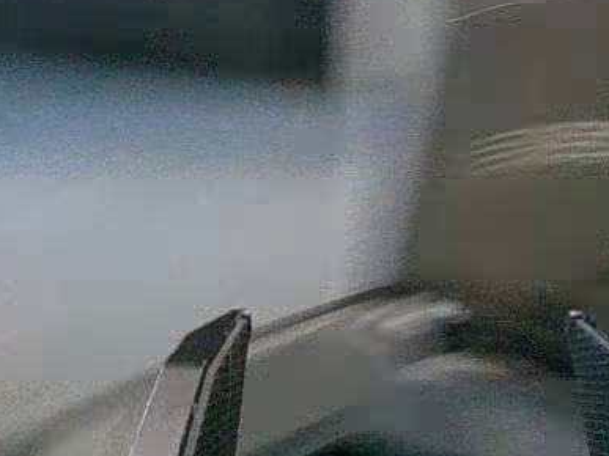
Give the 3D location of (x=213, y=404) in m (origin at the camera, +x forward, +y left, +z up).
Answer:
(0.084, 0.012, -0.023)

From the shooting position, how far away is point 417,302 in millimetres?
440

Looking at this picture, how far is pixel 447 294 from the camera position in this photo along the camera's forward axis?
426 mm

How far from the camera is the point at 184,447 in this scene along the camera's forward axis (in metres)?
0.076

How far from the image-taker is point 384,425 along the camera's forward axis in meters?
0.433

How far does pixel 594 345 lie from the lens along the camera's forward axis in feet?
0.322

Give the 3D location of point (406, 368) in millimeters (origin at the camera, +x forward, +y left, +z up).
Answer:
(429, -70, -96)

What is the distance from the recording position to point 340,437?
0.443m

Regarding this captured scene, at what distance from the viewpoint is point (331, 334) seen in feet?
1.473

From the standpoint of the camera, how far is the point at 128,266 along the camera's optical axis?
0.570m

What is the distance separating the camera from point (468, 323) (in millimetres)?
415
